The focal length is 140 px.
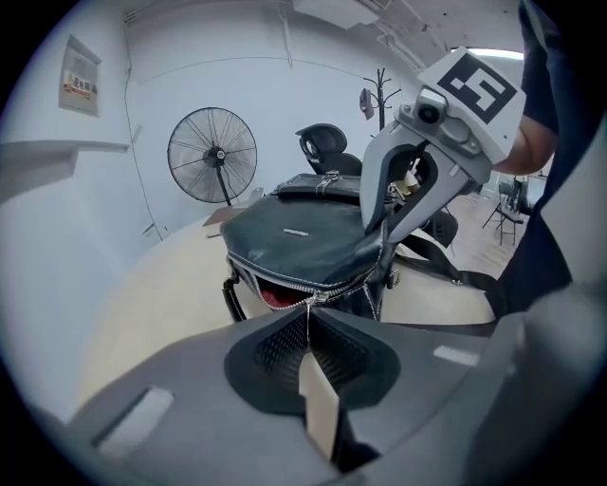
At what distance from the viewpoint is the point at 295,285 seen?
0.124m

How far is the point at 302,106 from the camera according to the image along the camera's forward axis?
49.51 inches

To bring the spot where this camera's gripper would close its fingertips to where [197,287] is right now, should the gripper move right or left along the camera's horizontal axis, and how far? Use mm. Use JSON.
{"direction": "left", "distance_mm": 229}

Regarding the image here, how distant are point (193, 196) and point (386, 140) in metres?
1.339

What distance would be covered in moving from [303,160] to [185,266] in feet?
5.288

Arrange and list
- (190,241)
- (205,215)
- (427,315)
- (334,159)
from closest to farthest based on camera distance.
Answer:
(427,315), (190,241), (334,159), (205,215)

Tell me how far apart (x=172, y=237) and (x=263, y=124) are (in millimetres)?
1337

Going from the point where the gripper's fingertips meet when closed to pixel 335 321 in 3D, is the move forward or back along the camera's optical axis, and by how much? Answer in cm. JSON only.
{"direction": "back", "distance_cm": 2.8}

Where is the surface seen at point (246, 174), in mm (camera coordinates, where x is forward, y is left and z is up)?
(1122, 513, 553)

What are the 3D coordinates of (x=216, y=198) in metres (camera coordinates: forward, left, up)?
(1.115, 0.780, 0.347)

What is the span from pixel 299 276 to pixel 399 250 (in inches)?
9.06

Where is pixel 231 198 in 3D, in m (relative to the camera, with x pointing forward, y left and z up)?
(1.202, 0.675, 0.362)

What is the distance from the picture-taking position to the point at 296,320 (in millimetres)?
88

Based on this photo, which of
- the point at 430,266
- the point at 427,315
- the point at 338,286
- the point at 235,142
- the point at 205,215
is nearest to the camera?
the point at 338,286

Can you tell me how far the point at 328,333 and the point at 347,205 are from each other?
0.595 ft

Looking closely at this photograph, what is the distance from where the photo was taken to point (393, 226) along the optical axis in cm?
11.4

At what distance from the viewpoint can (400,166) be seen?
12.5 cm

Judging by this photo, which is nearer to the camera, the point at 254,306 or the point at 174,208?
the point at 254,306

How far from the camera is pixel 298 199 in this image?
255mm

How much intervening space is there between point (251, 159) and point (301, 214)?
1.133m

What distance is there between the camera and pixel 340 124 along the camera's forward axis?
1547 millimetres

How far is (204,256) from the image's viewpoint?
330mm

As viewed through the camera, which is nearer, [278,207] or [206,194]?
[278,207]

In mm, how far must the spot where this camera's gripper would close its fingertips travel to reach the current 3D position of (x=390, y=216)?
103

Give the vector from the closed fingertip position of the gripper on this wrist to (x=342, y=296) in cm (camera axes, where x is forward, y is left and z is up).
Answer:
(1.0, -2.5, 0.2)

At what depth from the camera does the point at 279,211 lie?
23.0 centimetres

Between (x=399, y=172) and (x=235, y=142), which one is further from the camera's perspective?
(x=235, y=142)
